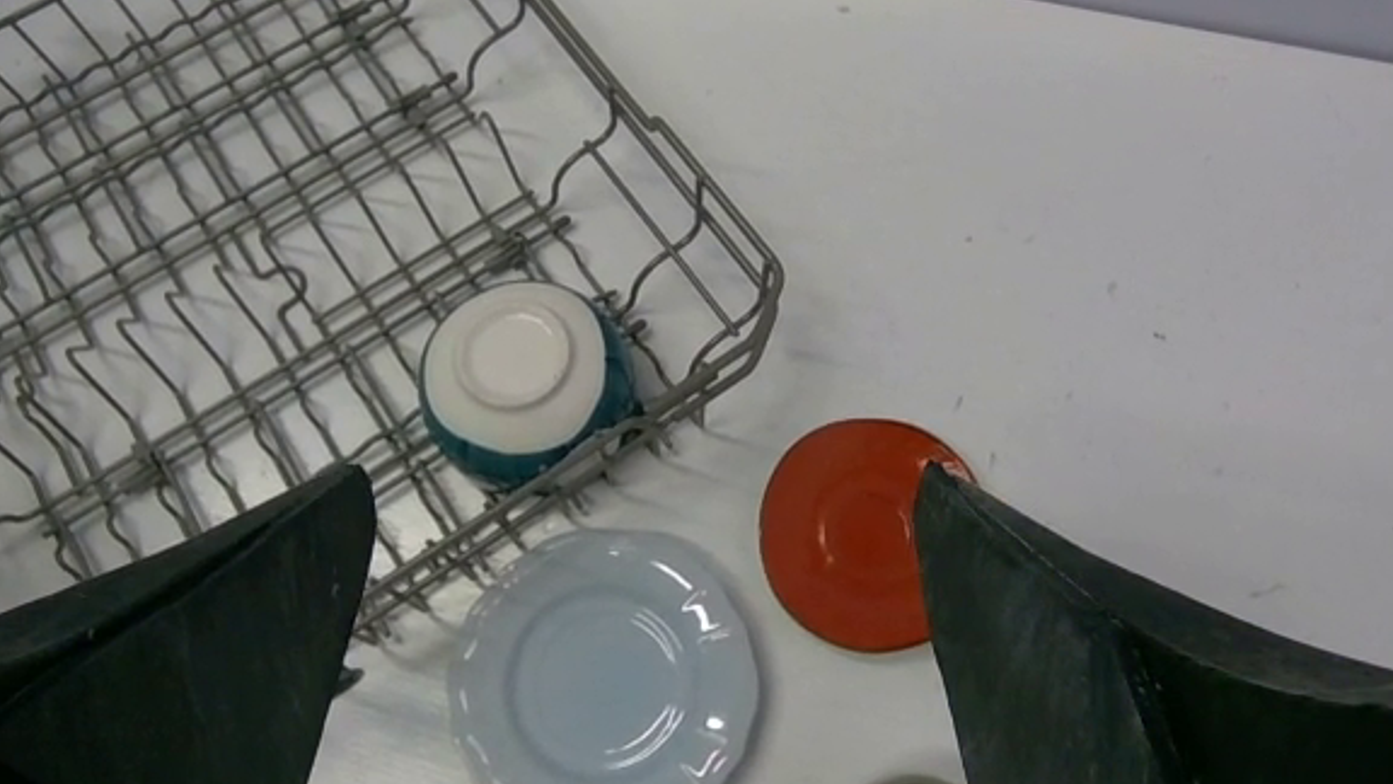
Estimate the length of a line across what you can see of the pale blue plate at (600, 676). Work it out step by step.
Actual size ≈ 14.8 cm
Edge pixels: (467, 758), (741, 621)
Apparent size = sqrt((741 - 467)^2 + (758 - 621)^2) = 306 px
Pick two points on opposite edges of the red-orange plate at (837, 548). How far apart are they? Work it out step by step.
Actual size ≈ 11.8 cm
Edge pixels: (826, 640), (885, 422)
Apparent size = sqrt((885 - 826)^2 + (640 - 422)^2) = 226 px
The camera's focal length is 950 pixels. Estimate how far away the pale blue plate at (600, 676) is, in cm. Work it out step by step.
Depth = focal length * actual size / apparent size = 950 * 14.8 / 306 = 45.9 cm
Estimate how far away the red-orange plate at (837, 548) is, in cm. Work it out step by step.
Depth = focal length * actual size / apparent size = 950 * 11.8 / 226 = 49.6 cm
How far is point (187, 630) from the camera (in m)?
0.094
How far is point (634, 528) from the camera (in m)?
0.507
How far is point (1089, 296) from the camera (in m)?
0.555
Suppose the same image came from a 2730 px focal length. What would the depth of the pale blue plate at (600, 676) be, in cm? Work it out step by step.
Depth = focal length * actual size / apparent size = 2730 * 14.8 / 306 = 132.0 cm
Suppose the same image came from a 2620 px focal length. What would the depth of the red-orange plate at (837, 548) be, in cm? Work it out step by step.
Depth = focal length * actual size / apparent size = 2620 * 11.8 / 226 = 136.8 cm
